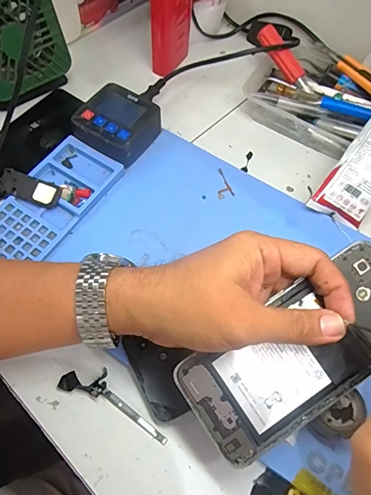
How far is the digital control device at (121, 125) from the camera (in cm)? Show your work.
Edges: (85, 102), (151, 143)
True size ≈ 7.9 cm
Apparent size = √((151 - 85)² + (143 - 102)²) = 78 px
Focal length ≈ 390 px
Distance = focal length · true size / apparent size = 390 · 7.9 / 78 = 39.5 cm
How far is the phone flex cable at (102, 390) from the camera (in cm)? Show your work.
Edges: (59, 381), (167, 440)
True size ≈ 9.4 cm
Apparent size = √((167 - 59)² + (440 - 381)²) = 123 px
Distance = focal length · true size / apparent size = 390 · 9.4 / 123 = 29.8 cm
